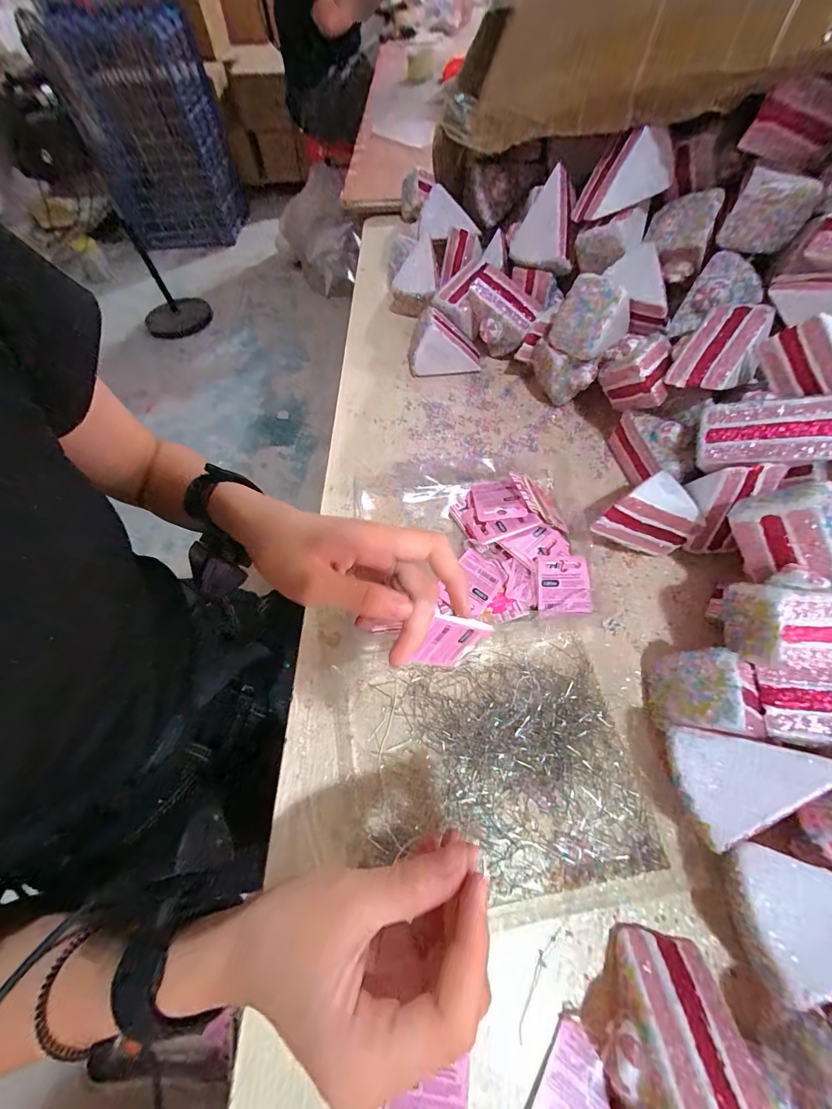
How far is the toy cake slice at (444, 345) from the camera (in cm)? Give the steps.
Edge pixels: (408, 356), (480, 356)
Physical span ≈ 8.8 cm
Apparent span = 480 - 408 = 72 px
Focal length ≈ 400 px
Distance = focal length × physical span / apparent span = 400 × 8.8 / 72 = 48.9 cm
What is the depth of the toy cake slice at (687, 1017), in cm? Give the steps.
Edge pixels: (638, 925), (638, 1108)
Physical span ≈ 9.2 cm
Apparent span = 1108 - 925 = 183 px
Distance = focal length × physical span / apparent span = 400 × 9.2 / 183 = 20.1 cm
